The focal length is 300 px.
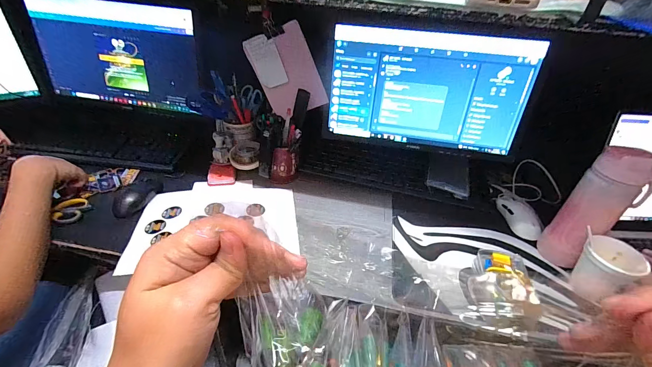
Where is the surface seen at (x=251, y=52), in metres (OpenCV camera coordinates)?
(-0.163, -0.286, 0.663)

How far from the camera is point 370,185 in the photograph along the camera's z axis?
2.345ft

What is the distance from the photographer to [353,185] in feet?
2.358

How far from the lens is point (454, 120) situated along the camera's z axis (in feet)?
2.227

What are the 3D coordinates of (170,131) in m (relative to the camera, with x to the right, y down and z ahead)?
(-0.412, -0.138, 0.804)

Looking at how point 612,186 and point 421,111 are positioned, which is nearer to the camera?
point 612,186

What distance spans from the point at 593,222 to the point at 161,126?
952 millimetres

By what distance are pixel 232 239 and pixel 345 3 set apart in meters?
0.353

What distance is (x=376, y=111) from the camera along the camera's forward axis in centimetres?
70.2

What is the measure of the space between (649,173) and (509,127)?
0.247 metres

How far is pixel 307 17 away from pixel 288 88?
0.494ft

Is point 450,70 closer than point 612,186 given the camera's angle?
No

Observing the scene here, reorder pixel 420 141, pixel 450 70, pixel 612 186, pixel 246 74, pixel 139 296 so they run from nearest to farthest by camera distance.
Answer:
pixel 139 296, pixel 612 186, pixel 450 70, pixel 420 141, pixel 246 74

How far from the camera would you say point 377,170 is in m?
0.730

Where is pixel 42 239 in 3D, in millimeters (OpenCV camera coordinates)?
(-488, 96, 523)

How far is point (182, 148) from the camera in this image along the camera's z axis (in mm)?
794

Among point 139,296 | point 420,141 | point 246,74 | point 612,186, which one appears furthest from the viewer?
point 246,74

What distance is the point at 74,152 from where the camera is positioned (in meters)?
0.741

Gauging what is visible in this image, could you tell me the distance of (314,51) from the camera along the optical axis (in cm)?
66.5

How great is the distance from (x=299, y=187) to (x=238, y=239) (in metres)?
0.525

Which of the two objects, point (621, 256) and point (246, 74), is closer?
point (621, 256)

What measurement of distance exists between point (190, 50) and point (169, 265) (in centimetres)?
68.5

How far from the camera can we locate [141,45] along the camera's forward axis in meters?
0.728
